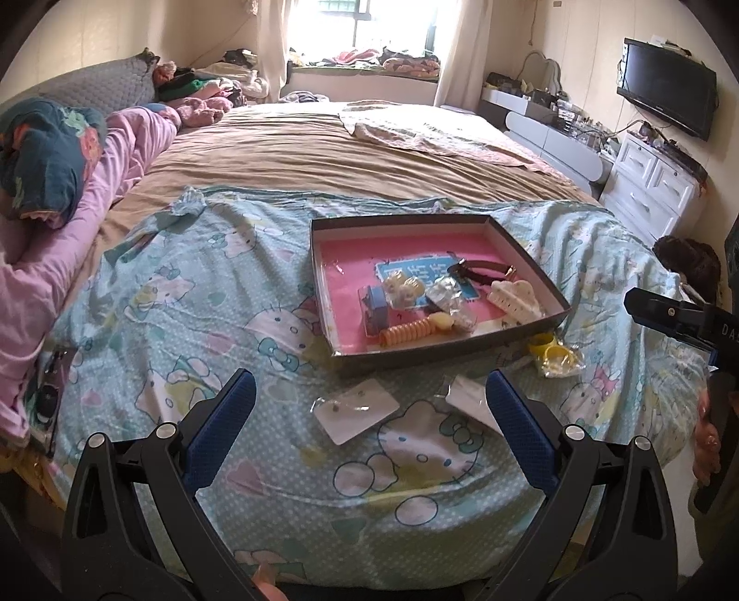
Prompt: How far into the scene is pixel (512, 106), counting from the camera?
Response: Maybe 1.783 meters.

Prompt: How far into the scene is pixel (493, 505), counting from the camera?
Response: Maybe 0.170 meters.

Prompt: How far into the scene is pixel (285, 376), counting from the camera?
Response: Maybe 0.251 meters.

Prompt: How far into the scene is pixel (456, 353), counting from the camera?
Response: Maybe 0.273 meters.

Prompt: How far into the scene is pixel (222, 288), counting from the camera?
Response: Maybe 0.329 meters.

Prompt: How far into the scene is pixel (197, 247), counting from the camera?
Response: Maybe 0.389 meters.

